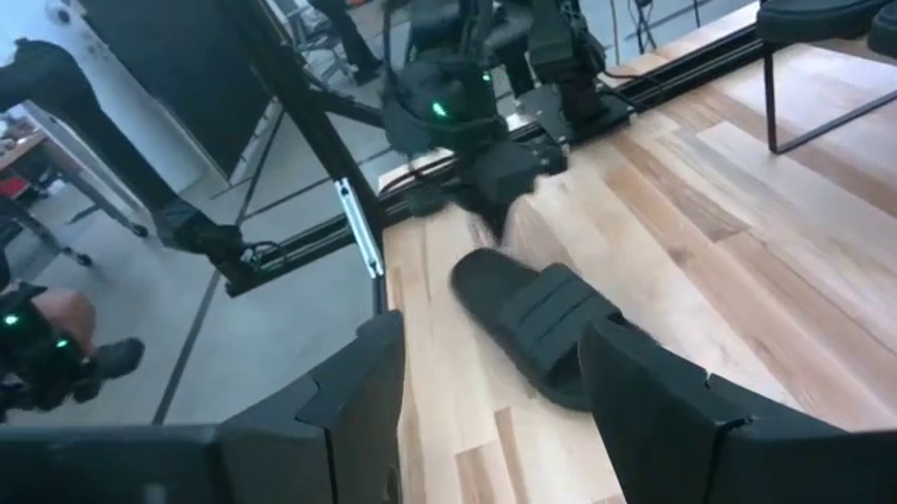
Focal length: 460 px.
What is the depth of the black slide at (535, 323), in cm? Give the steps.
Actual size: about 9.9 cm
Opposite edges: (506, 353), (580, 279)
Size in the image = sqrt((580 - 506)^2 + (353 - 279)^2) = 105 px
Depth = focal length * actual size / size in the image = 460 * 9.9 / 105 = 43.4 cm
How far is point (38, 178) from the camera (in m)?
3.592
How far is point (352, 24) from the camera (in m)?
4.185
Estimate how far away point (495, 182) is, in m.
0.461
